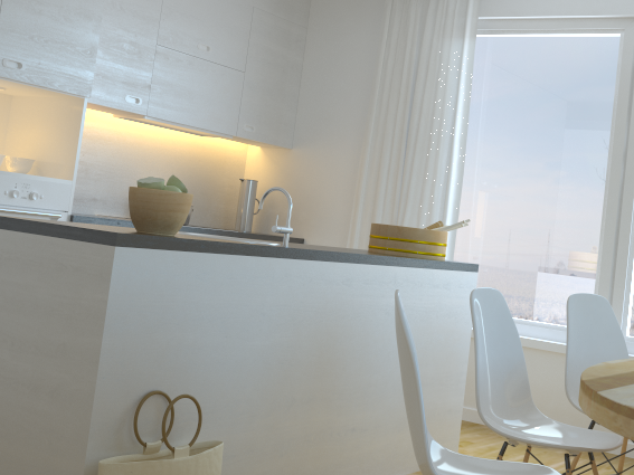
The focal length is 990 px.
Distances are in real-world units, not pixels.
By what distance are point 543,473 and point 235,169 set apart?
183 inches

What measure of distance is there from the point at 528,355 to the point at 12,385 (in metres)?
3.44

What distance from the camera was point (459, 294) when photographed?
471 centimetres

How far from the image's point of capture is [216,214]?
6.86 m

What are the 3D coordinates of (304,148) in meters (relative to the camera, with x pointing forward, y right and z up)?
(6.77, -0.08, 0.61)

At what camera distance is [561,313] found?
5753mm

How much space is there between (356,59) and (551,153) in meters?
1.53

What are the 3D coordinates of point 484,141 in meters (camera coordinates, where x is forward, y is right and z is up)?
(6.10, 1.05, 0.60)

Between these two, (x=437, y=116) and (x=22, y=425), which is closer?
(x=22, y=425)

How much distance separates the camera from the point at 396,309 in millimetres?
2404

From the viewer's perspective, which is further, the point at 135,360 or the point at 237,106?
the point at 237,106

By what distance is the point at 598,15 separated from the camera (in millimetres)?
5621

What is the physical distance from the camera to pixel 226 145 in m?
6.87

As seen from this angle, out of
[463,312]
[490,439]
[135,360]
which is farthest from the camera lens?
[490,439]

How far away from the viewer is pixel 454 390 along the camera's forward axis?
4763 millimetres

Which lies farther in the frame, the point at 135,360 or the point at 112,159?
the point at 112,159

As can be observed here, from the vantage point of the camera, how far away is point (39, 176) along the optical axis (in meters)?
5.22

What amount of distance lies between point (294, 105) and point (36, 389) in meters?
4.07

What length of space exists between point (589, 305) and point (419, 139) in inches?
94.6

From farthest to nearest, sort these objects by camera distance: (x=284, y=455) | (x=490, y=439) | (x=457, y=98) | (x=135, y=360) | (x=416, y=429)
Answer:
(x=457, y=98) → (x=490, y=439) → (x=284, y=455) → (x=135, y=360) → (x=416, y=429)

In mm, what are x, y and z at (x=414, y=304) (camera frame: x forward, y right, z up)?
(4356, 428, -292)

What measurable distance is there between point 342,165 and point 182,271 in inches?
140

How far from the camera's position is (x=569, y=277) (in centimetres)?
574
